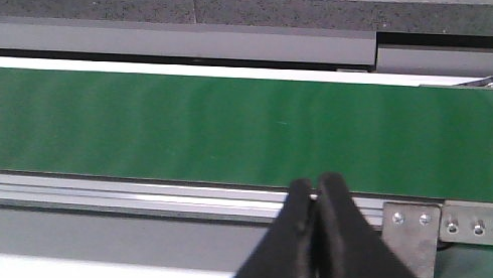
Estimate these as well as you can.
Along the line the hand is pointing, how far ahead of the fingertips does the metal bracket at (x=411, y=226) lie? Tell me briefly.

Still 15.4 cm.

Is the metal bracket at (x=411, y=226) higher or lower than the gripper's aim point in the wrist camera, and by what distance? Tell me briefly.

11.9 cm down in the tool frame.

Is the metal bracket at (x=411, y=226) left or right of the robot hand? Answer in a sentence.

For the metal bracket at (x=411, y=226), it's right.

